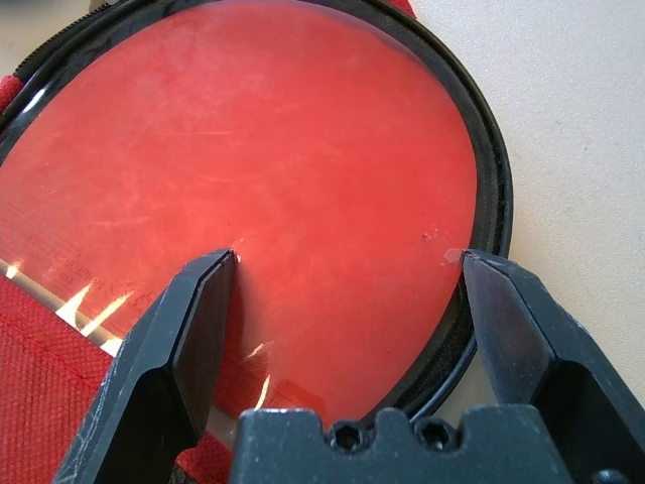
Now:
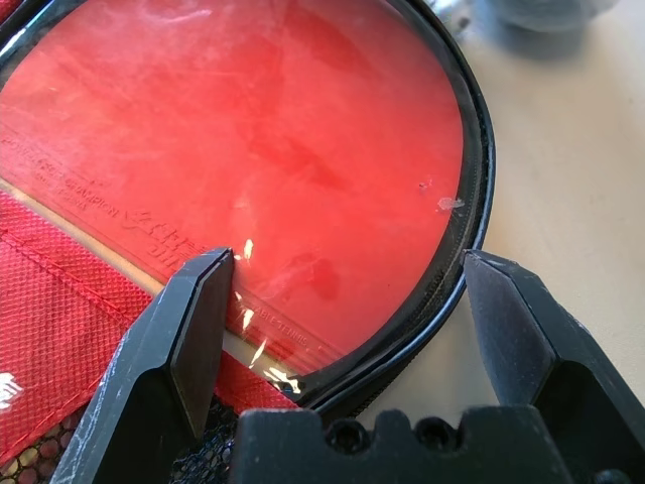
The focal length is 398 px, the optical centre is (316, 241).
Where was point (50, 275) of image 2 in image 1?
[32, 356]
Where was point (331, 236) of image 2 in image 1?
[325, 299]
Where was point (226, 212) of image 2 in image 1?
hidden
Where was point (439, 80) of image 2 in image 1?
[445, 116]
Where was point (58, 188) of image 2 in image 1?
[47, 262]
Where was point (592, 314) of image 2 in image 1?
[638, 376]
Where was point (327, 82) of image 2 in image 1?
[321, 129]
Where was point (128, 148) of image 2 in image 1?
[118, 214]
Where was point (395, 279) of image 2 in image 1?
[396, 346]
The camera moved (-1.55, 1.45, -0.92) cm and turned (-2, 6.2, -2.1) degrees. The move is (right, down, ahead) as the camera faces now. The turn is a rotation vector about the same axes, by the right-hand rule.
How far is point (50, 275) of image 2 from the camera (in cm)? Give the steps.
Match in image 1: (32, 356)
Lens distortion: small
Corrected for the turn = (32, 356) rotated by (2, -6.2, 2.1) degrees = (-40, 339)
Disparity in x = -40 − 50 = -90 px
Pixels from centre = -40 − 316 = -356 px
Depth = (focal length × move right − pixels from centre × move ahead) ÷ disparity = (398 × (-1.55) − (-356) × (-0.92)) ÷ (-90) = (-616.9 − 327.52) ÷ (-90) = -944.42 ÷ (-90) = 10.5 cm
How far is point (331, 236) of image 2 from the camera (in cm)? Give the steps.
Match in image 1: (325, 299)
Lens distortion: small
Corrected for the turn = (325, 299) rotated by (2, -6.2, 2.1) degrees = (280, 285)
Disparity in x = 280 − 331 = -51 px
Pixels from centre = 280 − 316 = -36 px
Depth = (focal length × move right − pixels from centre × move ahead) ÷ disparity = (398 × (-1.55) − (-36) × (-0.92)) ÷ (-51) = (-616.9 − 33.12) ÷ (-51) = -650.02 ÷ (-51) = 12.7 cm
